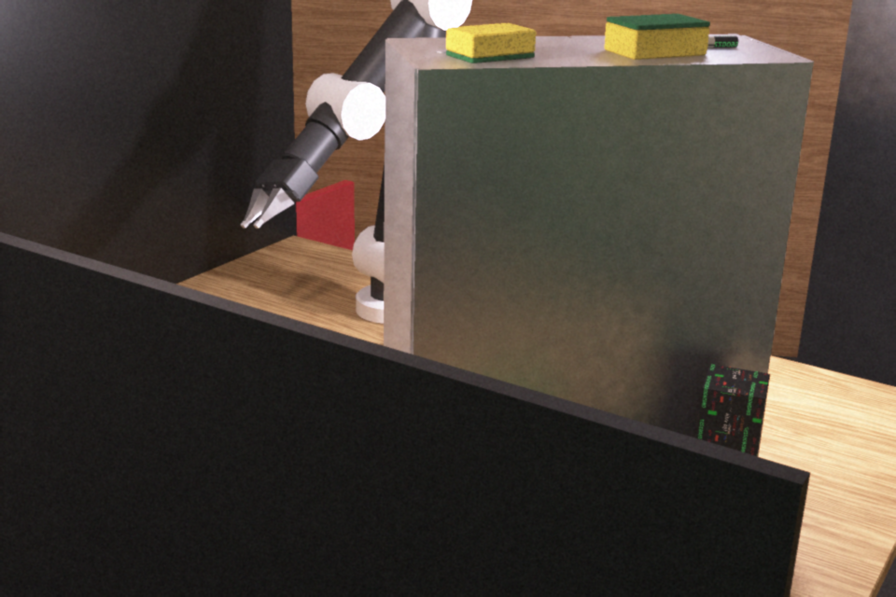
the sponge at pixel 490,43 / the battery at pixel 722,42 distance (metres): 0.32
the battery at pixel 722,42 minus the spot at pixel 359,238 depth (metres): -0.62
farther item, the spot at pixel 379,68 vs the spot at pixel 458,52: spot at pixel 379,68
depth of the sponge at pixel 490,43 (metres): 1.32
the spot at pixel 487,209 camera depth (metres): 1.36
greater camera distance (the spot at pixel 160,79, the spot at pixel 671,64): spot at pixel 160,79
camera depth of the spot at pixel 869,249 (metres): 3.52
